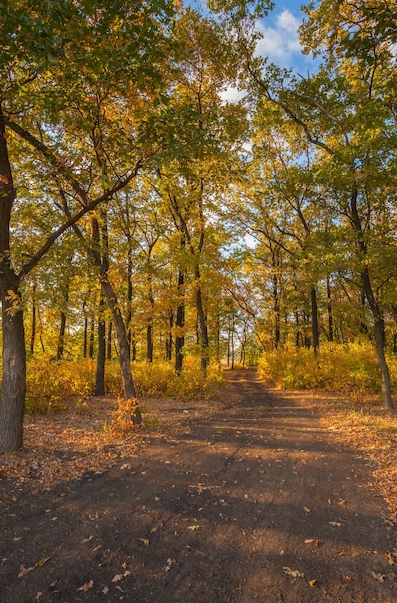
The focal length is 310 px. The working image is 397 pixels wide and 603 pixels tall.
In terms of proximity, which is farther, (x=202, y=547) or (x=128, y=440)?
(x=128, y=440)

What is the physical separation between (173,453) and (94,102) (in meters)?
7.41

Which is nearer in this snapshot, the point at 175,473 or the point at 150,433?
the point at 175,473

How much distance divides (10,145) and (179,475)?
8012mm

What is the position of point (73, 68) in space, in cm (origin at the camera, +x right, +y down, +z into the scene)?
(-197, -368, 498)

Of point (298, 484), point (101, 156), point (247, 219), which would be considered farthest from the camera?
point (247, 219)

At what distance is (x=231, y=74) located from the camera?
12016 millimetres

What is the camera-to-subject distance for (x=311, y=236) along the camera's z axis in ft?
37.9

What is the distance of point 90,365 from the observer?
1594cm

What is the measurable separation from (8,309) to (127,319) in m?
9.31

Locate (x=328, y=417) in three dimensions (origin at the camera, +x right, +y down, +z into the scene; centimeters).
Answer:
(430, 384, 1036)

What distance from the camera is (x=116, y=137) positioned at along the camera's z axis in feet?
18.2

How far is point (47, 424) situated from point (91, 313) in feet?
18.8

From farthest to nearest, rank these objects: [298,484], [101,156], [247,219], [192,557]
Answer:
1. [247,219]
2. [101,156]
3. [298,484]
4. [192,557]

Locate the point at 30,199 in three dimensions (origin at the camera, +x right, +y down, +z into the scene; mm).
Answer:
(-5224, -3172, 9803)

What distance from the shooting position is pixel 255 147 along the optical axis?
49.9 feet

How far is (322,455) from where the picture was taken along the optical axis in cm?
690

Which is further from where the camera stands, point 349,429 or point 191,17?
point 191,17

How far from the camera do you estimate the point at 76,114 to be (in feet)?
21.8

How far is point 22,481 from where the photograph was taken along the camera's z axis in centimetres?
522

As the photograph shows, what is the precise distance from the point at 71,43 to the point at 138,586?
6.65 metres

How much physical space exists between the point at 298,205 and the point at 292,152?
4244mm

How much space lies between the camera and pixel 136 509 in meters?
4.55
